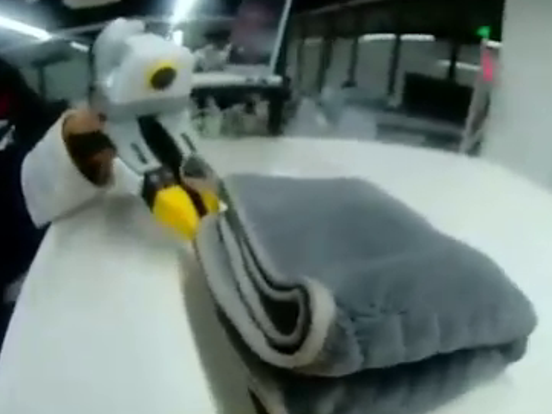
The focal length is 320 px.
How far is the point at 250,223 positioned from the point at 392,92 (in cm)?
456.6

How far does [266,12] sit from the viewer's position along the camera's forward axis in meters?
0.606

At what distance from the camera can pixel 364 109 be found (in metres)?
2.171

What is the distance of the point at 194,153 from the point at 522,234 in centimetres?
44.8

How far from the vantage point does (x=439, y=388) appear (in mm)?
133

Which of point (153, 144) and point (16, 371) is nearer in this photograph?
point (16, 371)

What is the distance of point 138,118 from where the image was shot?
26.1cm

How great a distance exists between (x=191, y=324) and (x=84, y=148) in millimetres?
212

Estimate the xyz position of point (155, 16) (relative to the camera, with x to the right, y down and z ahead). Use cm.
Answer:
(-175.8, -297.7, 401.2)

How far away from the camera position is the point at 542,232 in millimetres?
400

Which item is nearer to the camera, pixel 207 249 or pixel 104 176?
pixel 207 249

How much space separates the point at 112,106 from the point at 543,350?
0.392 metres

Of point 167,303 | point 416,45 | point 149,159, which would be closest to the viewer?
point 167,303

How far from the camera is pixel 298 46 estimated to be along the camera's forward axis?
18.064ft

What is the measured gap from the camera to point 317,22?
16.571ft

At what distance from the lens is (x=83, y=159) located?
283 mm

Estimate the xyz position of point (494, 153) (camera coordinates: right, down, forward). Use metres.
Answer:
(1.883, -0.572, 2.352)
